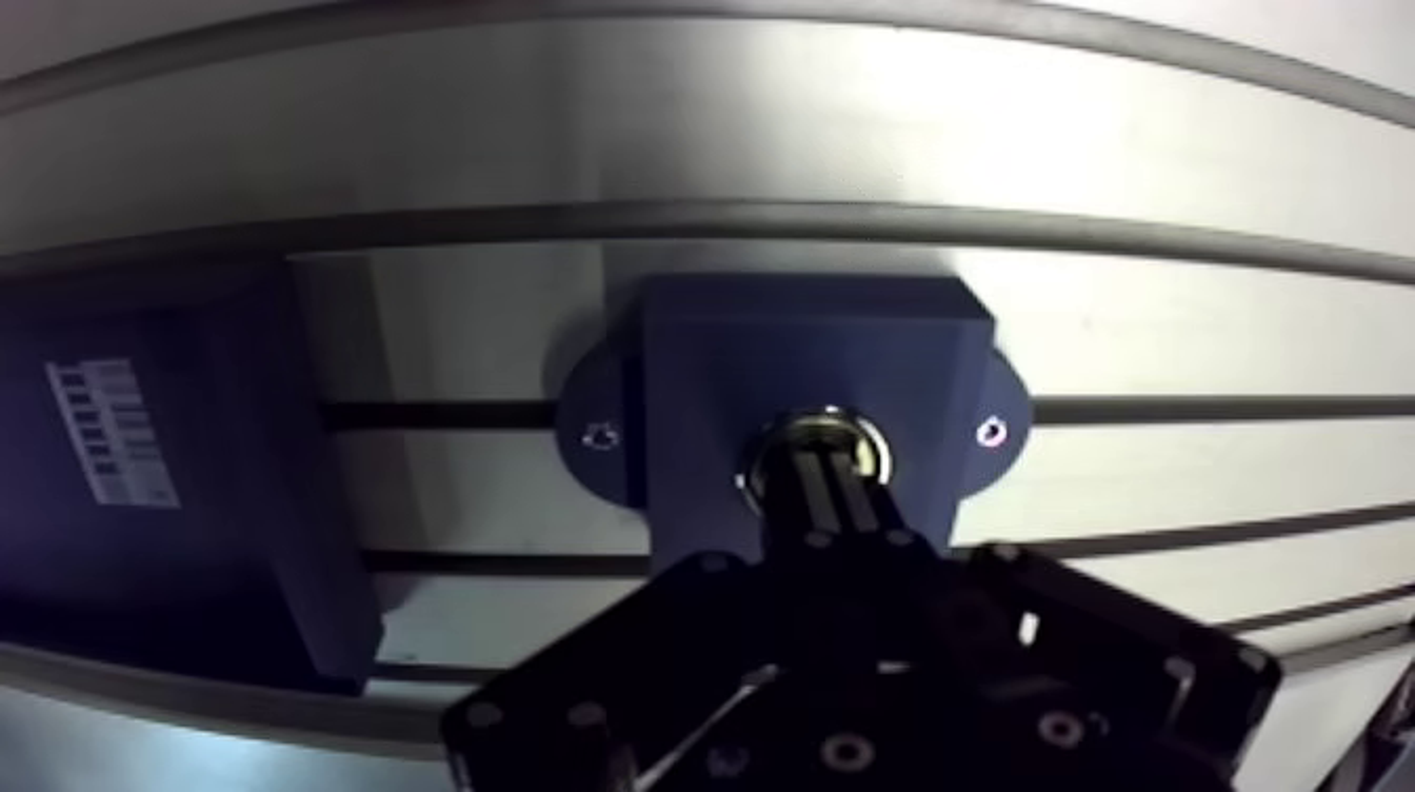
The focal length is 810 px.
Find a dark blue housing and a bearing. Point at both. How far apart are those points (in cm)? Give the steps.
Dark blue housing: at (695, 359), depth ≈ 16.6 cm
Bearing: at (864, 439), depth ≈ 17.2 cm
Offset across the image ≈ 4.0 cm
Depth offset = 17.2 - 16.6 = 0.6 cm
Distance = √(offset across the image² + depth offset²) = √(4.0² + 0.6²) = 4.0 cm
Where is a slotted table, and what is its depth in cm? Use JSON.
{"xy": [632, 150], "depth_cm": 16.8}
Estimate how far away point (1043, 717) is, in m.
0.08
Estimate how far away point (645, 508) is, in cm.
19.9
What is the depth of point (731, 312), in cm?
16.4
